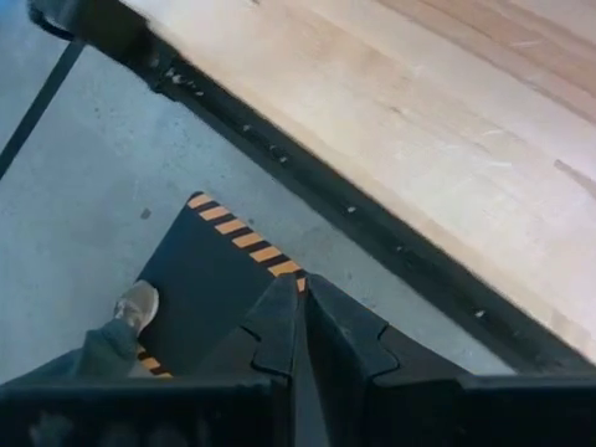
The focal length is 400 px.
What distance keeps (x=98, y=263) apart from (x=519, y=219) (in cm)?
124.5

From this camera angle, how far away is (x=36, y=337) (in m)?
1.23

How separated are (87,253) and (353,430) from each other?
1313mm

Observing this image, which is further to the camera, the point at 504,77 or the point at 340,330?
the point at 504,77

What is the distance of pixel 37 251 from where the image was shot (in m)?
1.26

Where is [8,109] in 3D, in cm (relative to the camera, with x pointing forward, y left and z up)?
(135.6, 103.5, 40.6)

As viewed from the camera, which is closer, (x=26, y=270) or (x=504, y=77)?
(x=504, y=77)

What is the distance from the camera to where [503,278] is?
0.527ft

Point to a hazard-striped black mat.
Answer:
(211,268)

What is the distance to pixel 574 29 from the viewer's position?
0.16 m

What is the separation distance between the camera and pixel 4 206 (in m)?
1.32

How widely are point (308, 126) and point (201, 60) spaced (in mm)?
70

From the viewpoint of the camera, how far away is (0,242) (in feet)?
4.30

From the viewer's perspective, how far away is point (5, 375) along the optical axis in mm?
1253

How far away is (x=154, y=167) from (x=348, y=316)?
1.18 m

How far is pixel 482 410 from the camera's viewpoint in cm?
3.8

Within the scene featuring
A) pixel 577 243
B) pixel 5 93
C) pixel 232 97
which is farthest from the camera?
pixel 5 93

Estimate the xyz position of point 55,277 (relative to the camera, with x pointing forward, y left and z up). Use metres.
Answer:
(1.230, 0.774, -0.172)
